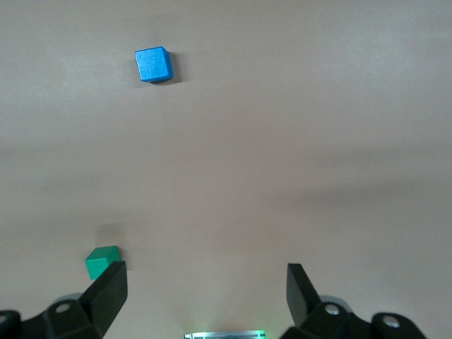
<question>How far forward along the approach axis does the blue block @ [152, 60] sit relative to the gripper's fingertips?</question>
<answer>32.3 cm.</answer>
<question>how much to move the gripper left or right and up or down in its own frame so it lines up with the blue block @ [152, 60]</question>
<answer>Left: 11.3 cm; up: 21.0 cm.</answer>
